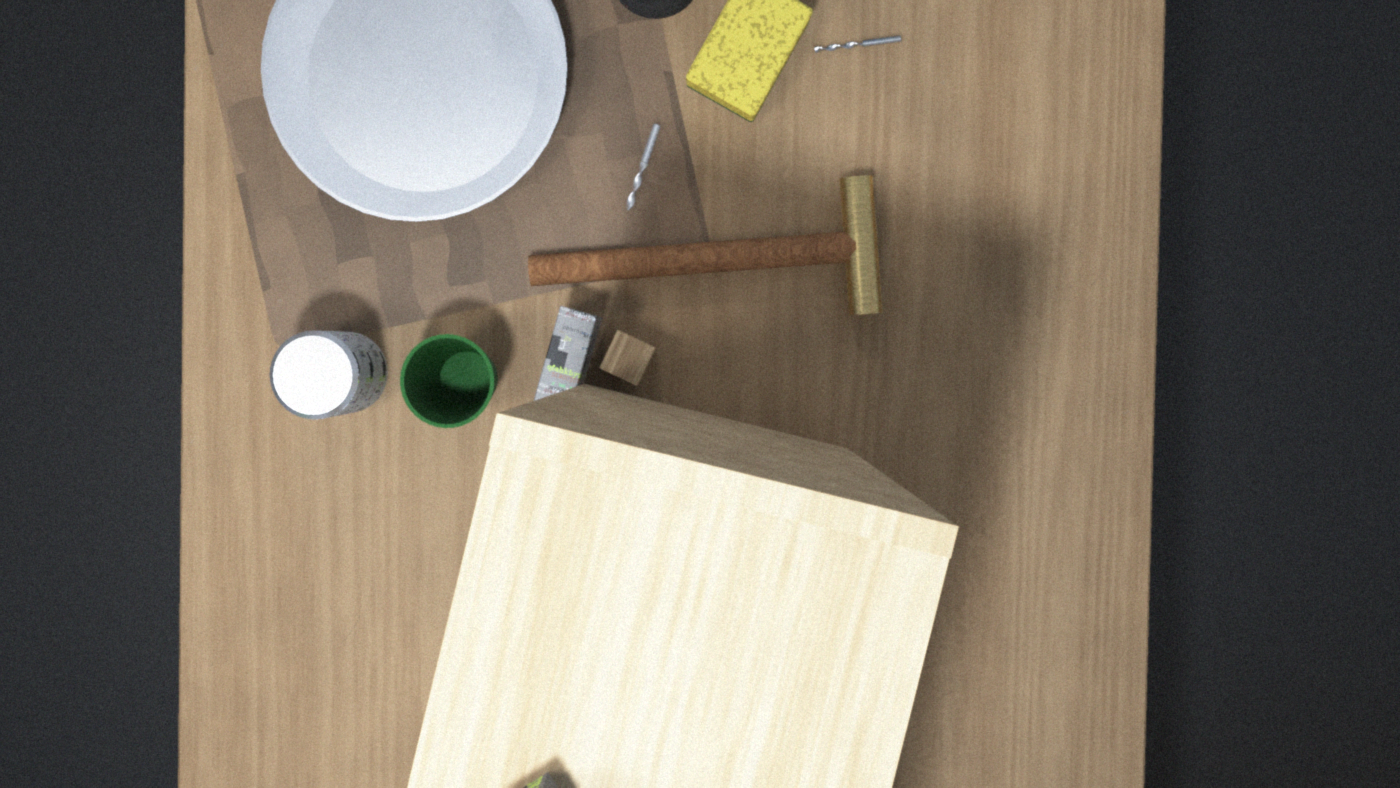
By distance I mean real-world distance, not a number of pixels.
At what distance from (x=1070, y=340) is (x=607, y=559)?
2.210 feet

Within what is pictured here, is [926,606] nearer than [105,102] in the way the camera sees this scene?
Yes

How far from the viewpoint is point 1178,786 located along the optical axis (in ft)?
6.53

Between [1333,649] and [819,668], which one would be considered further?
[1333,649]

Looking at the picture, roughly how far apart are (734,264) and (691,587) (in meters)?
0.57

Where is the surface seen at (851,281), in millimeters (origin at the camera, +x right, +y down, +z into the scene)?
(121, -90, 1297)

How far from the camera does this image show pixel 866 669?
0.76 meters

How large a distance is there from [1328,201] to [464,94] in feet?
3.81

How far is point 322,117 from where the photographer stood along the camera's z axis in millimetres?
1310

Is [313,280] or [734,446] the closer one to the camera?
[734,446]

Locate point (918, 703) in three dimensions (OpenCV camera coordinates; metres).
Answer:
(0.179, 0.254, 1.329)

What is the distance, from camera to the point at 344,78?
130.9cm

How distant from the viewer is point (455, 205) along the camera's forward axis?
128.1 centimetres

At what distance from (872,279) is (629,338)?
200 mm

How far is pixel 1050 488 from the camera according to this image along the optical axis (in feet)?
4.34

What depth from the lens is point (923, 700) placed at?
4.361ft

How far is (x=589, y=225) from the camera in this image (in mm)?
1317

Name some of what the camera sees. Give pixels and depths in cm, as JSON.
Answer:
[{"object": "hammer", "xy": [742, 254], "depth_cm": 129.2}, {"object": "box", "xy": [568, 352], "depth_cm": 124.7}]
